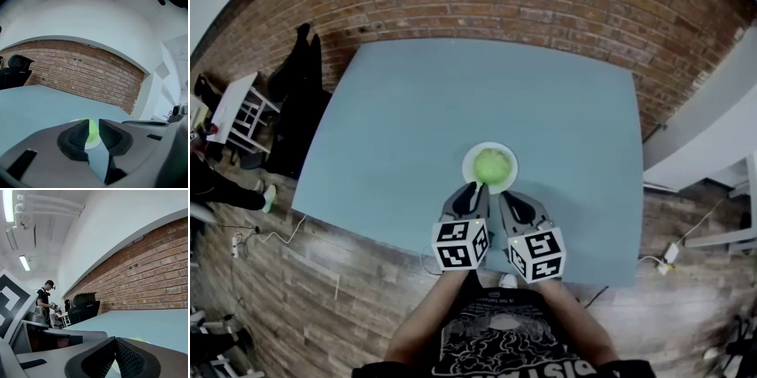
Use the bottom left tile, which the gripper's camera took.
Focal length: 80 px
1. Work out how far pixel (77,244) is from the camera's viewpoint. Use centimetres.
153.1 centimetres
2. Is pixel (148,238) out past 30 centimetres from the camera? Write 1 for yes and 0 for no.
1
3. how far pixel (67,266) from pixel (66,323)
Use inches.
58.8 inches
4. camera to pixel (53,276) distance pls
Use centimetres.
448.0 centimetres
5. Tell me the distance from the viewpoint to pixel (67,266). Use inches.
89.4 inches
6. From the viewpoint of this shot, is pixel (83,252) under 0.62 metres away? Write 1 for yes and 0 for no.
0
